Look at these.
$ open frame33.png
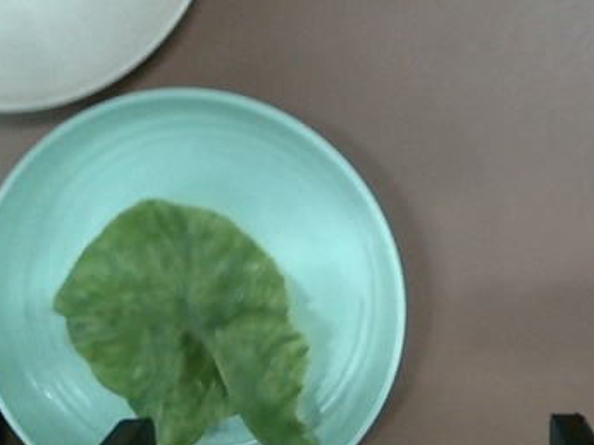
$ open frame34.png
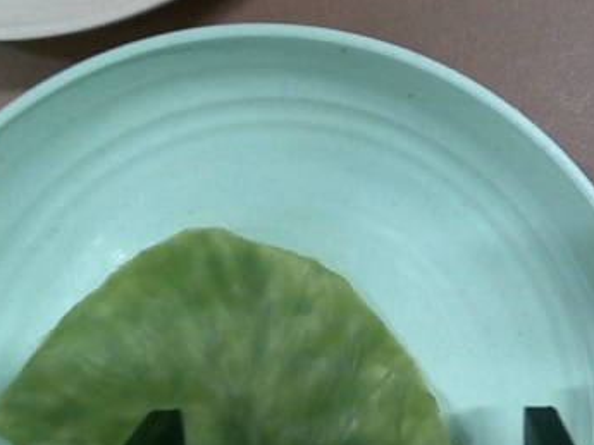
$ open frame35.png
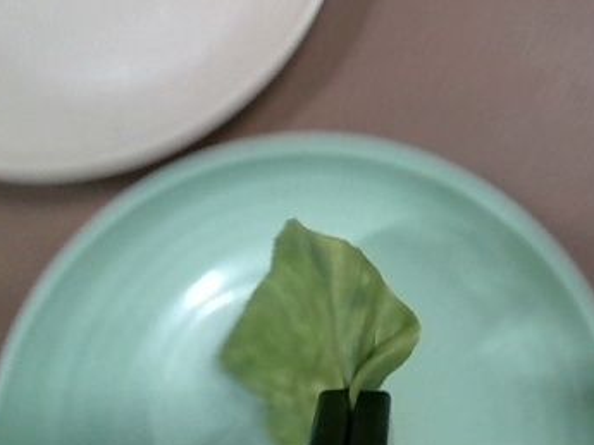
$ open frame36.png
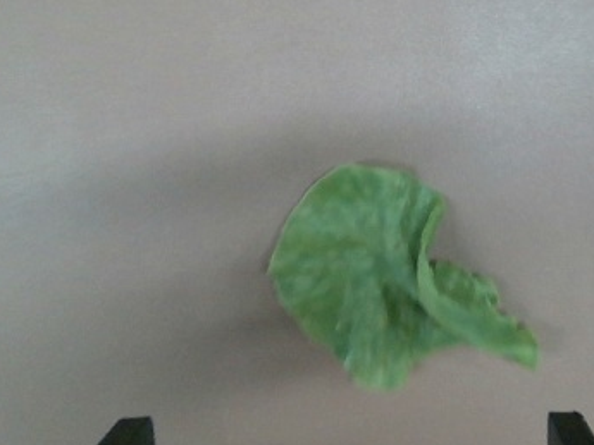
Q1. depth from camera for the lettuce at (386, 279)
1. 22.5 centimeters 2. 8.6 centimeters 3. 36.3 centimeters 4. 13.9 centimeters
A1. 3. 36.3 centimeters

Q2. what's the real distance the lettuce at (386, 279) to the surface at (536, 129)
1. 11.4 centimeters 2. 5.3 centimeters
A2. 1. 11.4 centimeters

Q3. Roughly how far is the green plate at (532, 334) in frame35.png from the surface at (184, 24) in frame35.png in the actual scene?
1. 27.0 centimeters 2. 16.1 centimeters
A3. 2. 16.1 centimeters

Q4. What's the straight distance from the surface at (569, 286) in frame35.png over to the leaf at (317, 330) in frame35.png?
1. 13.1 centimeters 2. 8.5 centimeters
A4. 2. 8.5 centimeters

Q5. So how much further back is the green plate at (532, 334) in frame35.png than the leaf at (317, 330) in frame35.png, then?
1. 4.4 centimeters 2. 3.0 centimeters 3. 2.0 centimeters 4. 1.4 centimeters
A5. 1. 4.4 centimeters

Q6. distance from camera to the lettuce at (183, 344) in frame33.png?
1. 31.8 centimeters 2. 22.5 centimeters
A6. 1. 31.8 centimeters

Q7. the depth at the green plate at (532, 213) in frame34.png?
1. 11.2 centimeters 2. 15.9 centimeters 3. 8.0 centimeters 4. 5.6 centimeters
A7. 2. 15.9 centimeters

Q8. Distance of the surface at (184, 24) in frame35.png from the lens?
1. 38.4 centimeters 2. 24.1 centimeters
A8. 2. 24.1 centimeters

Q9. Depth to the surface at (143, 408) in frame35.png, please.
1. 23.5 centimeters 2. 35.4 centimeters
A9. 1. 23.5 centimeters

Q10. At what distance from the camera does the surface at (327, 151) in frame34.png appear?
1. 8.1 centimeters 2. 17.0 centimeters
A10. 2. 17.0 centimeters

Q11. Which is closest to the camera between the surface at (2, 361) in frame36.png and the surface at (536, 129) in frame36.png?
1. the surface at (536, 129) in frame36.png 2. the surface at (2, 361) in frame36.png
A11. 1. the surface at (536, 129) in frame36.png

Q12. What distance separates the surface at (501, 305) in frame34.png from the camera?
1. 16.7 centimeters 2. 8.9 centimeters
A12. 1. 16.7 centimeters

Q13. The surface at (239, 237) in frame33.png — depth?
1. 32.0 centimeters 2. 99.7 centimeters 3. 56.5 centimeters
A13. 1. 32.0 centimeters

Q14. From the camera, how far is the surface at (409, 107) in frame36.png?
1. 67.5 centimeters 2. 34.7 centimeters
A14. 2. 34.7 centimeters

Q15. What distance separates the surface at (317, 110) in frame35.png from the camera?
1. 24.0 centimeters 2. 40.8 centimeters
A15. 1. 24.0 centimeters

